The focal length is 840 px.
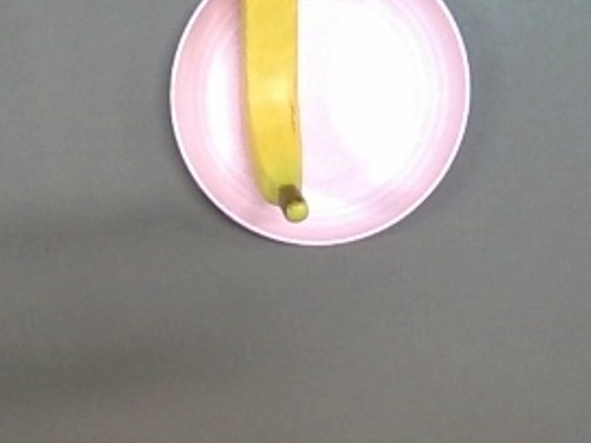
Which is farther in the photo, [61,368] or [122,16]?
[61,368]

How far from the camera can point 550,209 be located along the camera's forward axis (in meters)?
0.60

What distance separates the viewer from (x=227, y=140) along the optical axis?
22.66 inches

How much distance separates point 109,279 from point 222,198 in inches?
4.08

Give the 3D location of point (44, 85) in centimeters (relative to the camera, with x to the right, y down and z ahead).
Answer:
(-17.3, -9.3, 57.4)

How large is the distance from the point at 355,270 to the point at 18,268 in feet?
0.80

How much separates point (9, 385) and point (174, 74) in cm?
26.2

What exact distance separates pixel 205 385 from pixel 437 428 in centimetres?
17.6

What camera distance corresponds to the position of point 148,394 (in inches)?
24.18

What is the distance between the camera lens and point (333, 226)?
58.7cm

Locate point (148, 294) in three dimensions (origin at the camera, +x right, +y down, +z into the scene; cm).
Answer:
(-10.7, 5.3, 60.2)

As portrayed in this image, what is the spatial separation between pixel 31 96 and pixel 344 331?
276mm

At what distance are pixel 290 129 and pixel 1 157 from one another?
0.678 feet

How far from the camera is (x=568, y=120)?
1.955ft

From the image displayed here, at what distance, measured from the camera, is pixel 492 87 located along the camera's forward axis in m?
0.59

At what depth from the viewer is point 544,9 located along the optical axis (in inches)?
22.95

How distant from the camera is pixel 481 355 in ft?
2.04

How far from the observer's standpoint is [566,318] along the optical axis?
0.62 meters

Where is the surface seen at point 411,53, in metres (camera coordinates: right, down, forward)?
(0.075, -0.110, 0.574)

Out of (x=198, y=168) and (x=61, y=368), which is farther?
(x=61, y=368)

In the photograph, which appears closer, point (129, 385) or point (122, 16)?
point (122, 16)
